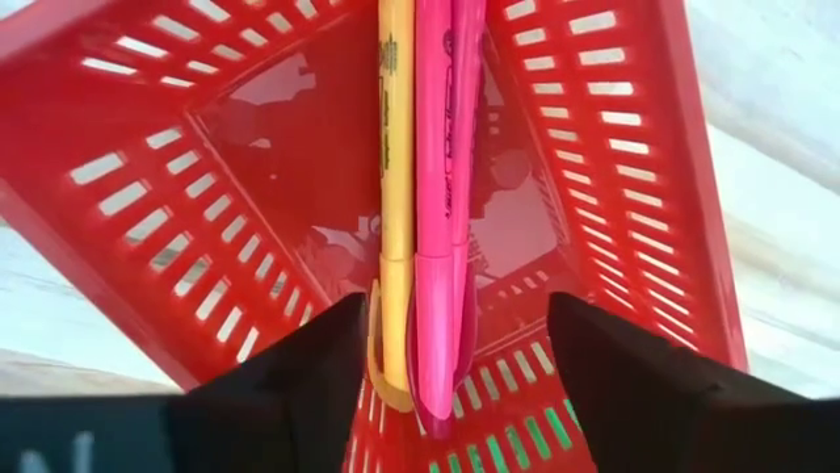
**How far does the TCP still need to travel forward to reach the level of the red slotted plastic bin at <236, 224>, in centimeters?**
Estimated 1.8 centimeters.

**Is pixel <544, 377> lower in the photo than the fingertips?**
Yes.

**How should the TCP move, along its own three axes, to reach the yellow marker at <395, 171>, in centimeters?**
Shift 1.8 centimeters left, 3.3 centimeters up and 2.3 centimeters forward.

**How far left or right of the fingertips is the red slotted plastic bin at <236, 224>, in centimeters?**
Around 6.3 centimeters left.

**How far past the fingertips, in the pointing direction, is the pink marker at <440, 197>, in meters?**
0.021 meters or so.

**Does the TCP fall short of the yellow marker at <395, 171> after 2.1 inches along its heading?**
no

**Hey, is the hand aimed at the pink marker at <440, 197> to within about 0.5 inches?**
no

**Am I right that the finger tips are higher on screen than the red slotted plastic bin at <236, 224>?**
No.

